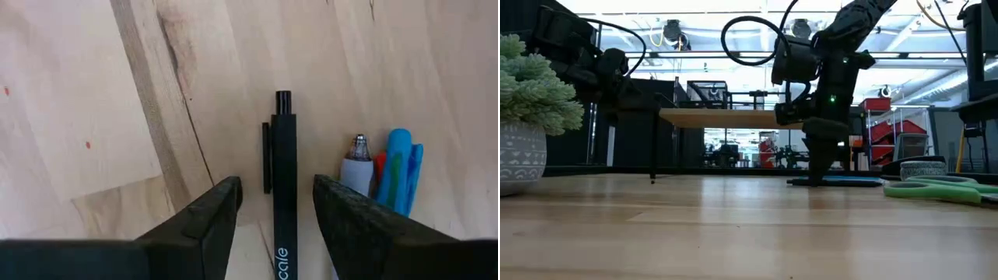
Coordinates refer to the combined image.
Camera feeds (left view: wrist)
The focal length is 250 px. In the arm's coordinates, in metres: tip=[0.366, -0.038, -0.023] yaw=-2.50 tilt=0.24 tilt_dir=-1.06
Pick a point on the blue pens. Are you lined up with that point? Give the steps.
Blue pens: at (398, 171)
Where the gripper would land: (274, 183)
Gap right in the image ≈ 0.041 m
Gap up in the image ≈ 0.011 m
Image right, in the arm's axes = (cos(yaw), sin(yaw)) = (cos(-2.50), sin(-2.50)) = (-0.801, -0.598)
Image up, in the arm's axes = (-sin(yaw), cos(yaw)) = (0.598, -0.801)
Move = gap right · image right + gap up · image up = 0.041 · (-0.801, -0.598) + 0.011 · (0.598, -0.801) = (-0.026, -0.033) m
Goal = tip + move = (0.366, -0.038) + (-0.026, -0.033) = (0.340, -0.071) m
Distance to move = √((-0.026)² + (-0.033)²) = 0.042 m
Lined up (within 0.02 m)? 0.042 ≥ 0.02, so no
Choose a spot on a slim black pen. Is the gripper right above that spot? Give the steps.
Slim black pen: at (284, 195)
Where the gripper would land: (274, 183)
Gap right in the image ≈ 0.001 m
Gap up in the image ≈ 0.002 m
Image right, in the arm's axes = (cos(yaw), sin(yaw)) = (cos(-2.50), sin(-2.50)) = (-0.801, -0.598)
Image up, in the arm's axes = (-sin(yaw), cos(yaw)) = (0.598, -0.801)
Move = gap right · image right + gap up · image up = 0.001 · (-0.801, -0.598) + 0.002 · (0.598, -0.801) = (0.000, -0.002) m
Goal = tip + move = (0.366, -0.038) + (0.000, -0.002) = (0.366, -0.040) m
Distance to move = √(0.000² + (-0.002)²) = 0.002 m
Lined up (within 0.02 m)? 0.002 < 0.02, so yes
